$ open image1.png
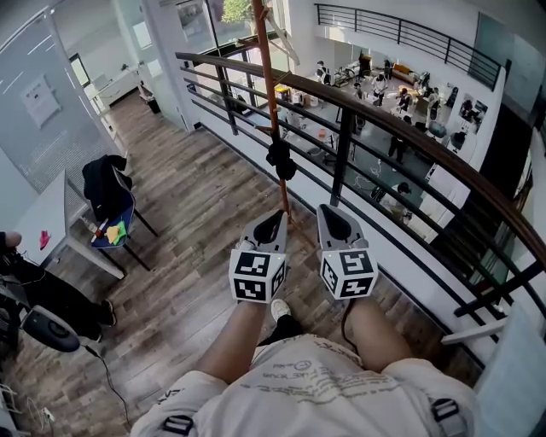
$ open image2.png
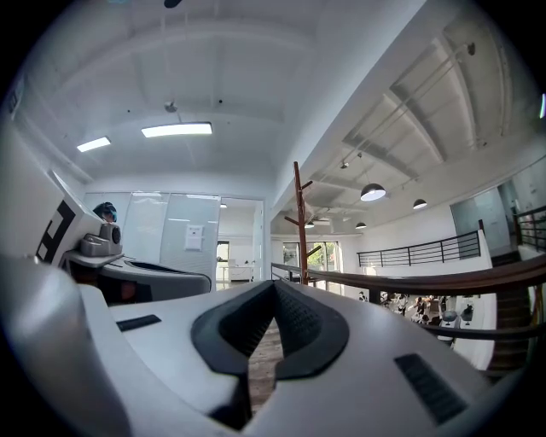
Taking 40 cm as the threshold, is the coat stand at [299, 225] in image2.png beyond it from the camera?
Yep
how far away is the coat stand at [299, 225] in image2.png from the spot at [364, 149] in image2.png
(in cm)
331 cm
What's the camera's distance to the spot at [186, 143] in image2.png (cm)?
218 cm
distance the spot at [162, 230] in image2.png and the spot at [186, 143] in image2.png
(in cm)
189 cm
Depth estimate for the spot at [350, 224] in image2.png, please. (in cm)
545 cm
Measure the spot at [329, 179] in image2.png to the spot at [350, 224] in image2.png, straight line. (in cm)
281 cm
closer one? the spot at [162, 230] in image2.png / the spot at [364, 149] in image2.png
The spot at [162, 230] in image2.png
